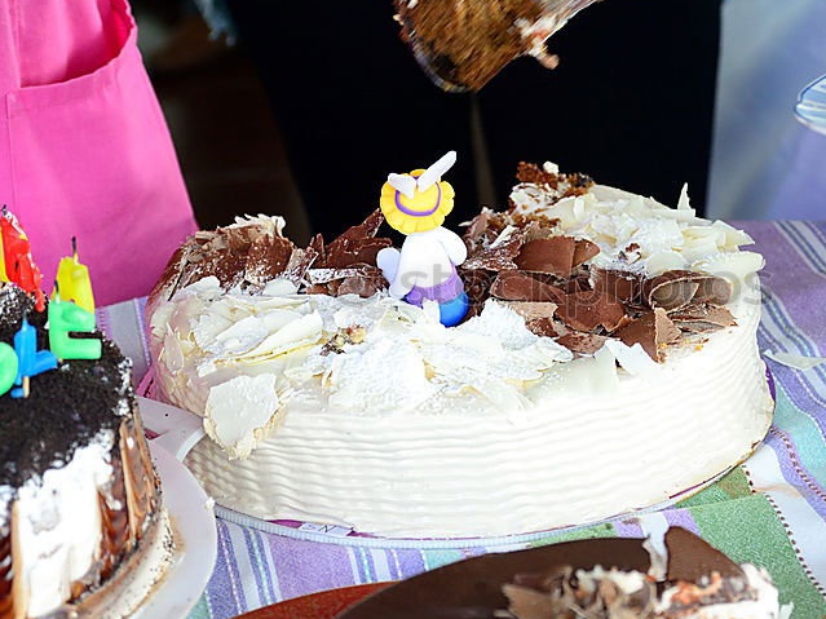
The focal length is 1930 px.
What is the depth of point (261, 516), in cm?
99.1
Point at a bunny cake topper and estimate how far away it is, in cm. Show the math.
Pixel: (424, 241)
Edge pixels: (415, 169), (442, 323)
Apparent size = sqrt((442 - 415)^2 + (323 - 169)^2) = 156 px
Real size ≈ 8.3 cm
Distance from the camera = focal length * real size / apparent size = 1930 * 8.3 / 156 = 102.7 cm
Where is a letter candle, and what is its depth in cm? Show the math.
Pixel: (20, 259)
Edge pixels: (1, 208), (40, 310)
Apparent size = sqrt((40 - 1)^2 + (310 - 208)^2) = 109 px
Real size ≈ 5.3 cm
Distance from the camera = focal length * real size / apparent size = 1930 * 5.3 / 109 = 93.8 cm
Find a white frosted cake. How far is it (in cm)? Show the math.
Pixel: (485, 393)
Edge pixels: (159, 383), (754, 352)
Apparent size = sqrt((754 - 159)^2 + (383 - 352)^2) = 596 px
Real size ≈ 30.7 cm
Distance from the camera = focal length * real size / apparent size = 1930 * 30.7 / 596 = 99.4 cm
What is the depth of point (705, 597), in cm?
77.6
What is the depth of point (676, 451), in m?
1.000
